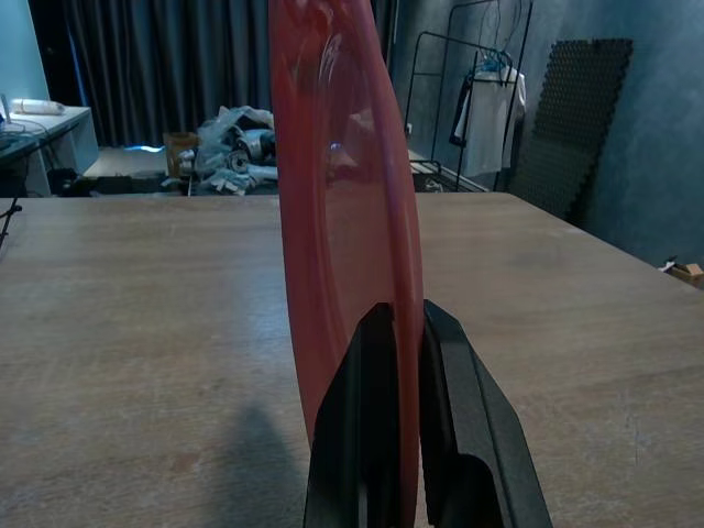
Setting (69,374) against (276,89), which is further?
(69,374)

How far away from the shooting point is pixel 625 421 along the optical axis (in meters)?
0.283

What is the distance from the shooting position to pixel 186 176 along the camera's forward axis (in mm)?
1740

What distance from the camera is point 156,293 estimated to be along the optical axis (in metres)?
0.415

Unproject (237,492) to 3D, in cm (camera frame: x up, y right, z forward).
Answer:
(-12.0, -5.9, 22.9)

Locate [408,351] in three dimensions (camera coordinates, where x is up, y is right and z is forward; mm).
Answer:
(-17, 10, 81)

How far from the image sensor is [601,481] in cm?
24.0

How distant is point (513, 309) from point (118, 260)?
0.405m

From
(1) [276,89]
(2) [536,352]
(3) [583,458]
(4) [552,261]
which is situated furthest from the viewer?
(4) [552,261]

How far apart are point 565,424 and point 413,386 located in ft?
0.818

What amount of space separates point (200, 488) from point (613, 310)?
0.379m

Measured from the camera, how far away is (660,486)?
0.239 m

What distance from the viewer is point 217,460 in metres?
0.245

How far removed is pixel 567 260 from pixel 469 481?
0.520 metres

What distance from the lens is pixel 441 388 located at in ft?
0.241

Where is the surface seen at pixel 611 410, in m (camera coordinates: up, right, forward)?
(-0.100, 0.169, 0.292)

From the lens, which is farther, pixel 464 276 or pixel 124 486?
pixel 464 276

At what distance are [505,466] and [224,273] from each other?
0.424 m

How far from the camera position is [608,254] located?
556mm

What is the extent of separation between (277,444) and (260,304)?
16.7cm

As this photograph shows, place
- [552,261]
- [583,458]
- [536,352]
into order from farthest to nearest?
[552,261], [536,352], [583,458]

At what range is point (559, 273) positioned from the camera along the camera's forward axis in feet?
1.615

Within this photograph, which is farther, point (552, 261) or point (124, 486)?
point (552, 261)
